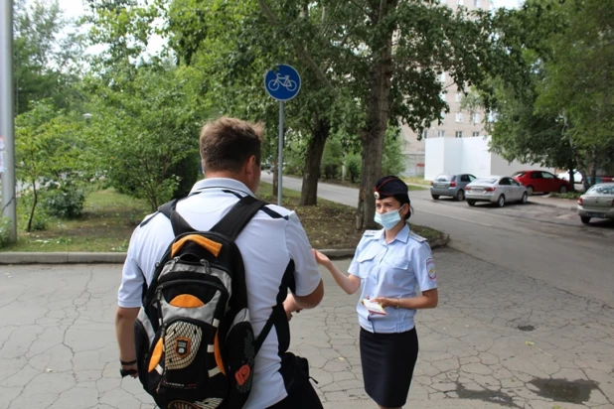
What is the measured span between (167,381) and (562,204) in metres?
25.6

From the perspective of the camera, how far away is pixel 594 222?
17.1 metres

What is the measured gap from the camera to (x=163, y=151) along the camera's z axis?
32.7 feet

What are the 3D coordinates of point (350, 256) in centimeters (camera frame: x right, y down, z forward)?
(83, 101, 904)

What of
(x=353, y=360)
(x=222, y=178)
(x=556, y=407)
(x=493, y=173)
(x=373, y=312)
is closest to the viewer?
(x=222, y=178)

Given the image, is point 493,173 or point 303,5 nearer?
point 303,5

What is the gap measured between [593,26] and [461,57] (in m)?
6.55

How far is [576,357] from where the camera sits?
450 centimetres

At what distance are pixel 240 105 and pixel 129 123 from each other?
3.21 meters

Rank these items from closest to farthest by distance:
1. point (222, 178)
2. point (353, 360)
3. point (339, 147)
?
point (222, 178) → point (353, 360) → point (339, 147)

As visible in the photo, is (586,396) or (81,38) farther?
(81,38)

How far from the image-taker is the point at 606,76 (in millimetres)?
13453

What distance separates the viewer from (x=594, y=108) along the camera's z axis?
14.9 m

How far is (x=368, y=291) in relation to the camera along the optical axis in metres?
2.83

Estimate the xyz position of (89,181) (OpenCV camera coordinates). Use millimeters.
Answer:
(-5027, -541, 10836)

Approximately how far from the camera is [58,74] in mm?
41000

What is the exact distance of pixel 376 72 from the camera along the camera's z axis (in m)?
10.6

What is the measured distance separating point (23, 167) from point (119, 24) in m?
4.04

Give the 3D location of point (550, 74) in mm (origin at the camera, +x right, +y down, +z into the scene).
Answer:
(7883, -4190, 15125)

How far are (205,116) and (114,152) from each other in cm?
508

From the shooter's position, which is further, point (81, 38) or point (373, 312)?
point (81, 38)

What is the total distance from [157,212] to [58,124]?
8.73 m

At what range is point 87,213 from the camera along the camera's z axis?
12766 mm
